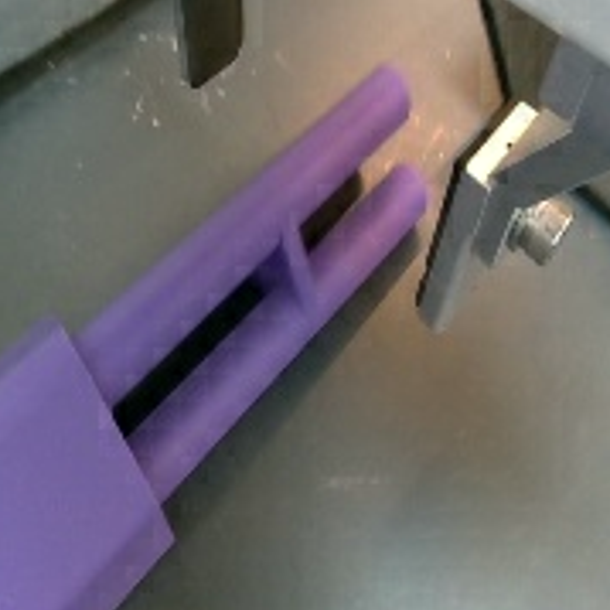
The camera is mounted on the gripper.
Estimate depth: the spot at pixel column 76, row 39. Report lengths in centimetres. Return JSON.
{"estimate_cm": 22.1}
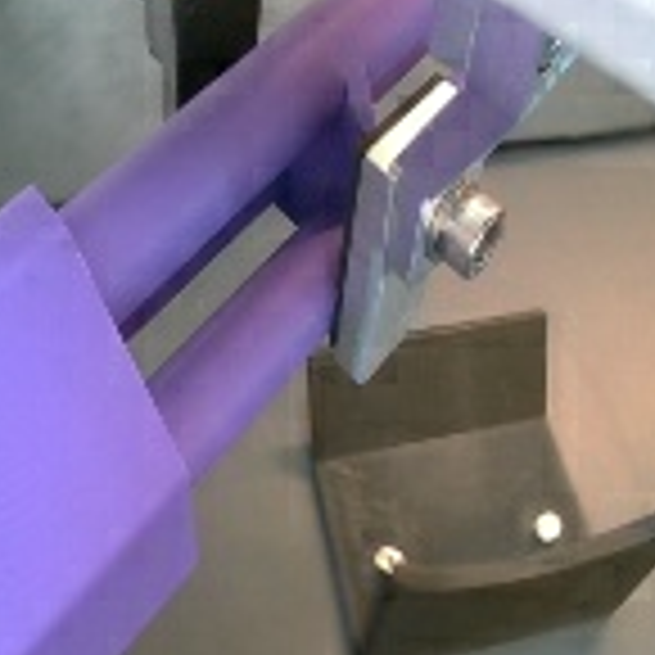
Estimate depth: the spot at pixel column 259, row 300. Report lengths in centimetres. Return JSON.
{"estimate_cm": 14.1}
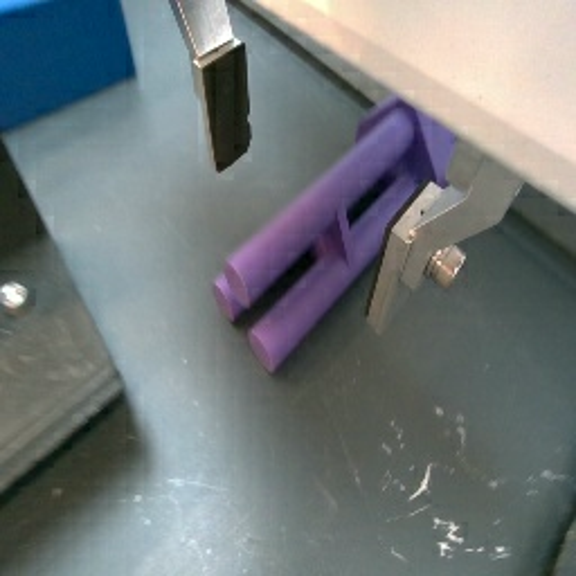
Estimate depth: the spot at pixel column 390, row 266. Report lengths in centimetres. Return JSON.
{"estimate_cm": 11.0}
